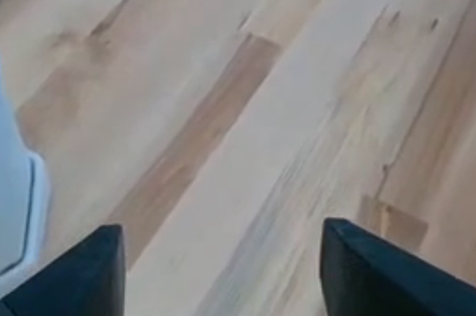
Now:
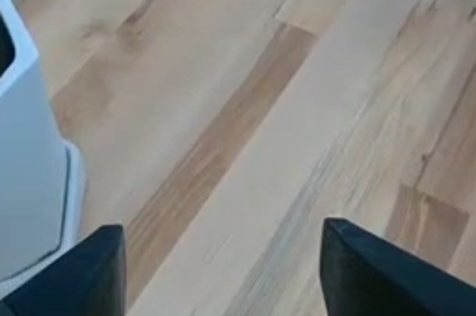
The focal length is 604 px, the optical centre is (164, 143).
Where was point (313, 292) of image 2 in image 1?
[278, 301]
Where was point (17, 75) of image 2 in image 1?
out of view
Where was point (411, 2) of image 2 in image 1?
[374, 15]
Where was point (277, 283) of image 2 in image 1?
[241, 293]
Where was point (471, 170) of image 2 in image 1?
[430, 180]
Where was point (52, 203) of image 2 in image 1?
[15, 215]
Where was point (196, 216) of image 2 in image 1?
[160, 227]
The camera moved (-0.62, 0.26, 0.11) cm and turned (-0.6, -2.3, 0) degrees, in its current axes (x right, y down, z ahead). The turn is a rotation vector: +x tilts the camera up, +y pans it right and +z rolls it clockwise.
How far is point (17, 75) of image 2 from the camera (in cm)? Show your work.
Same point in image 1: out of view, so can't triangulate
Depth ≈ 23.9 cm
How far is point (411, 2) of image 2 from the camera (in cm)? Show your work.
Same point in image 1: (374, 15)
Lens distortion: small
Without the rotation = (374, 15) rotated by (0.6, 2.3, 0) degrees = (402, 6)
Parallax in x = 402 − 411 = -9 px, too small to triangulate
Depth ≈ 44.1 cm
